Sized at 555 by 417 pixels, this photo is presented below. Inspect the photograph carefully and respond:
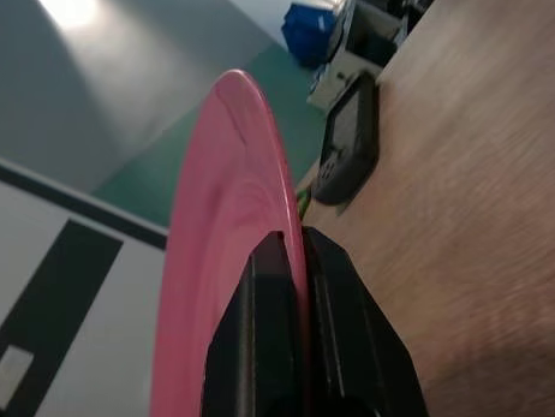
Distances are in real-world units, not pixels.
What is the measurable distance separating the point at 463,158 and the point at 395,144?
0.507 feet

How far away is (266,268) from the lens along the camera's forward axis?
0.275 feet

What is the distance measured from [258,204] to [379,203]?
0.319m

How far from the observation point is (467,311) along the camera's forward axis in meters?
0.270

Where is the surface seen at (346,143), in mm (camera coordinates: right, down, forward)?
(80, -76, 574)

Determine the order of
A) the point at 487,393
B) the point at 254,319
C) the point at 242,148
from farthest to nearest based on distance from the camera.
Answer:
the point at 487,393
the point at 242,148
the point at 254,319

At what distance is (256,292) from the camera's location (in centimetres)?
7.8

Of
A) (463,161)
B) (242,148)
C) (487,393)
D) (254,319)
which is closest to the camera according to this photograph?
(254,319)

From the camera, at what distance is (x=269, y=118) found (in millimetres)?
120

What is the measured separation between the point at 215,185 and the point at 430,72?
352mm

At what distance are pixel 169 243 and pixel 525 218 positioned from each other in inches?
7.05

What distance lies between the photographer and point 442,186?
14.20 inches

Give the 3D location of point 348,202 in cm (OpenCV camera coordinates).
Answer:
(8.2, -0.8, 57.7)

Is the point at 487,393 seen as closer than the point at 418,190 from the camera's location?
Yes

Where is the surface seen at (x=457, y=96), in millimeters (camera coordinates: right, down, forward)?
(144, -90, 400)

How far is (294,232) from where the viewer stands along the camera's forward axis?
0.295 feet

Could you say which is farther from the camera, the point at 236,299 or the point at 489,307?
the point at 489,307

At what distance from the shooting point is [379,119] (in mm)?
598

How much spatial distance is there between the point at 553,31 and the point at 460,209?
12.0 centimetres

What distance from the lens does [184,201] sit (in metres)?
0.231

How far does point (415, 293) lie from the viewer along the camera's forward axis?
13.21 inches

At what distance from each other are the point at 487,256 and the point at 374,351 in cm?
22.5

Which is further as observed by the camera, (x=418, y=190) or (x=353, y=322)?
(x=418, y=190)
